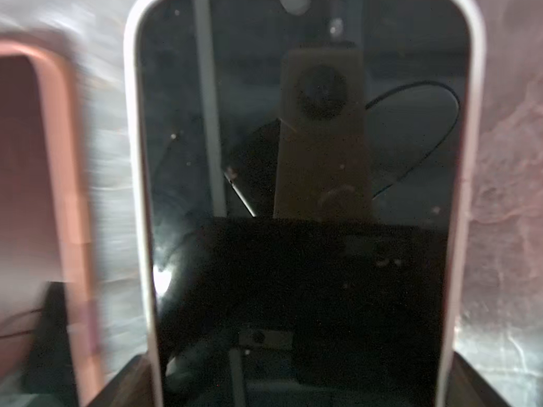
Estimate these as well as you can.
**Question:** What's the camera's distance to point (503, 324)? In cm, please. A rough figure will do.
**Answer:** about 12 cm

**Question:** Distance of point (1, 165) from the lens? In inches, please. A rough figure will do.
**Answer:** about 5 in

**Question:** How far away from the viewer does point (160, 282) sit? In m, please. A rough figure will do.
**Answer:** about 0.09 m

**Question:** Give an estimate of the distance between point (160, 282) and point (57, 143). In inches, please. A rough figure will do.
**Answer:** about 3 in

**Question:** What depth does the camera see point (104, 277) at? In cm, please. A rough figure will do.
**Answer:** about 15 cm

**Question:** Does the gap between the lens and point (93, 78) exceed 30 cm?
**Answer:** no

